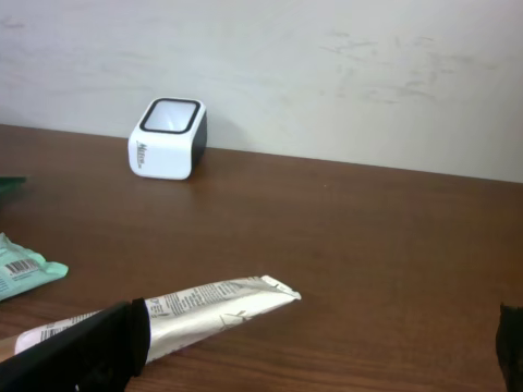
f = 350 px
the mint-green pouch at <10, 270> horizontal side vs hand: Left.
approach-axis distance from the jaw tips to the mint-green pouch at <10, 270>: 17.2 centimeters.
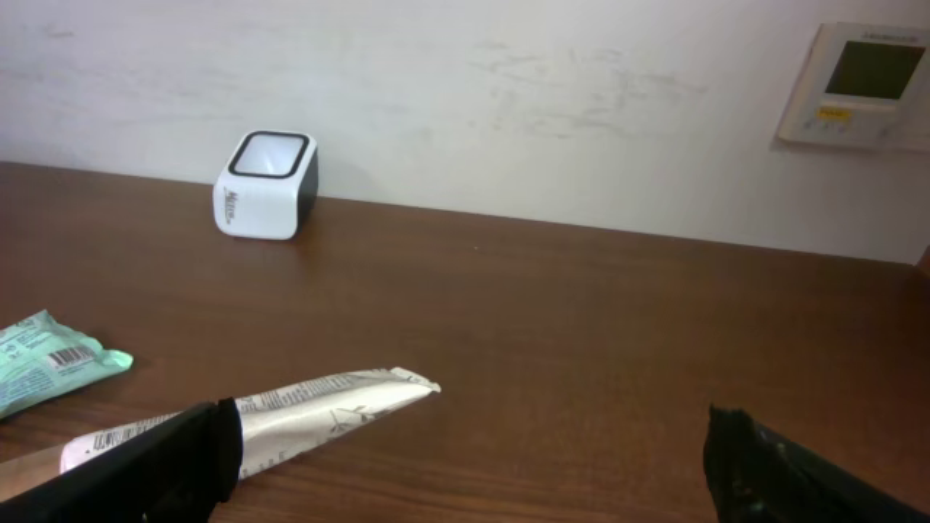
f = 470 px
the mint-green pouch at <55, 361> horizontal side vs hand: Left.
approach-axis distance from the jaw tips to the mint-green pouch at <55, 361>: 17.2 centimeters.
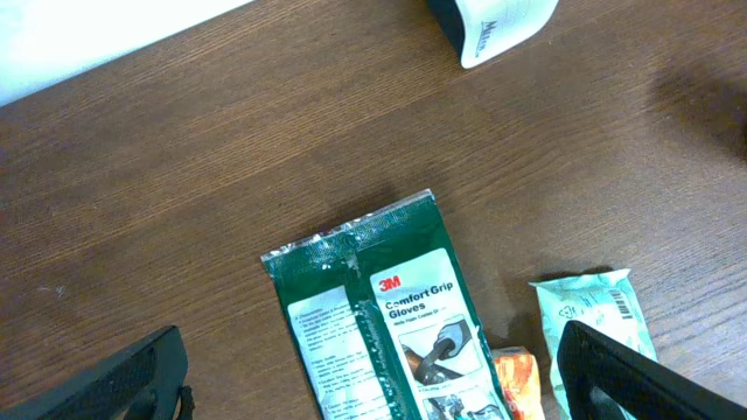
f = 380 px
the pack at <390, 342> horizontal side vs hand: Right.
approach-axis distance from the jaw tips to the pack at <390, 342>: 13.1 centimeters.
